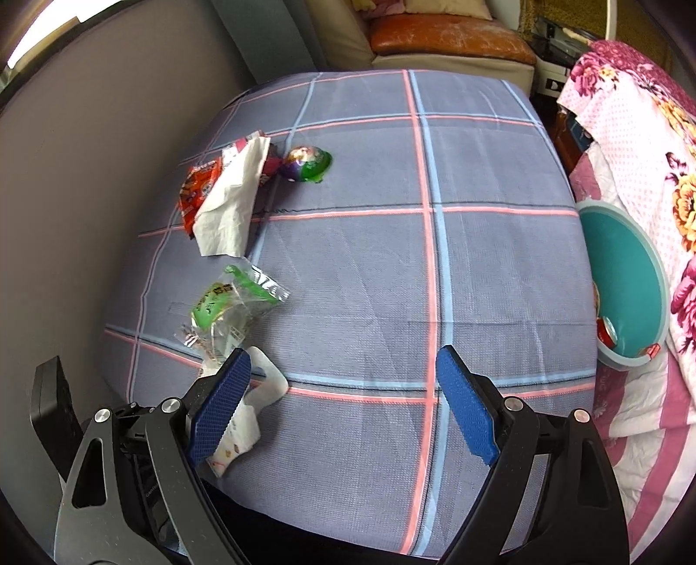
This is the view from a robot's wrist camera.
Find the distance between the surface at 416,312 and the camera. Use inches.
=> Approximately 7.7 in.
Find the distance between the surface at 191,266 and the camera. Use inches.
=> Approximately 10.8 in.
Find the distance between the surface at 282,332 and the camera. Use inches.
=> Approximately 8.5 in.
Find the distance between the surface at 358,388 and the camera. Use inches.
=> Approximately 7.3 in.
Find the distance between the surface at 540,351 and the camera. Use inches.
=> Approximately 6.2 in.
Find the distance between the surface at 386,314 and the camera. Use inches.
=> Approximately 7.9 in.
